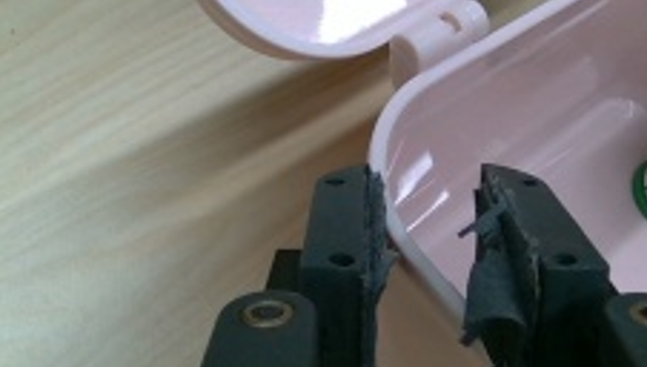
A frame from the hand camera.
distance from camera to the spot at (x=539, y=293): 7.4 cm.
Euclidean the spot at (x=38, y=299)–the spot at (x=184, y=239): 5.1 cm.
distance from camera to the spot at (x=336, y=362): 7.7 cm.
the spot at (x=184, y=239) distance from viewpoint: 23.1 cm.
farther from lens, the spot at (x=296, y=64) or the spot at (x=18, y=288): The spot at (x=296, y=64).
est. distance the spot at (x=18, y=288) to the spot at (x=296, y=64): 13.9 cm.
